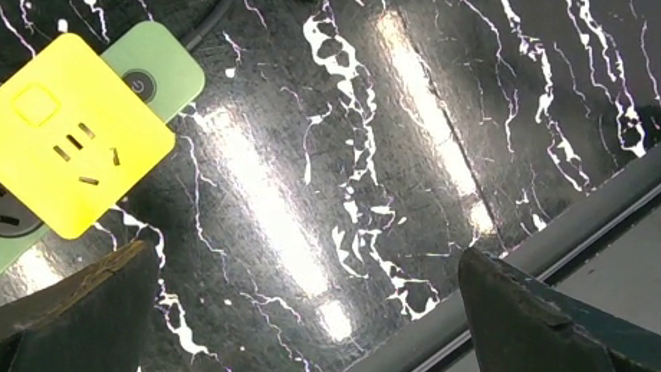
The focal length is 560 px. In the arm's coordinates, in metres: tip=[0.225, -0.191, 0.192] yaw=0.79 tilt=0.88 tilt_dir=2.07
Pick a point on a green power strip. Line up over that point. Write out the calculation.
Green power strip: pixel (150, 59)
Spot straight below the gripper: (207, 208)
Error right in the picture ≈ -0.034 m
Error up in the picture ≈ 0.077 m
Picture right, in the arm's axes = (cos(yaw), sin(yaw)) = (cos(0.79), sin(0.79)) = (0.704, 0.710)
Picture up, in the arm's axes = (-sin(yaw), cos(yaw)) = (-0.710, 0.704)
Move = error right · picture right + error up · picture up = -0.034 · (0.704, 0.710) + 0.077 · (-0.710, 0.704) = (-0.079, 0.030) m
New position = tip + move = (0.225, -0.191) + (-0.079, 0.030) = (0.146, -0.161) m
Distance to move = √((-0.079)² + 0.030²) = 0.085 m
Lined up to begin with (within 0.02 m)? 0.085 ≥ 0.02, so no
